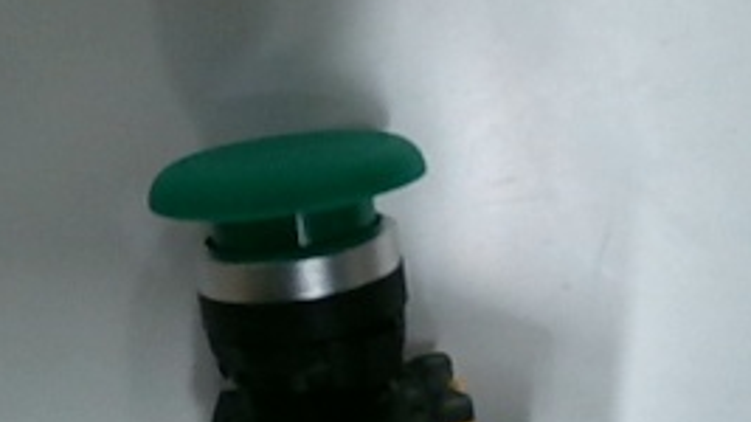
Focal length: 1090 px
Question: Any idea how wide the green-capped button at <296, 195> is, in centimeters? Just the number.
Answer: 1.8

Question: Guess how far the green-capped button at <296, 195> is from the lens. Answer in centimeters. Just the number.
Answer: 15.0

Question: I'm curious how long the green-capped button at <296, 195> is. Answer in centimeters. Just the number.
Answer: 3.6

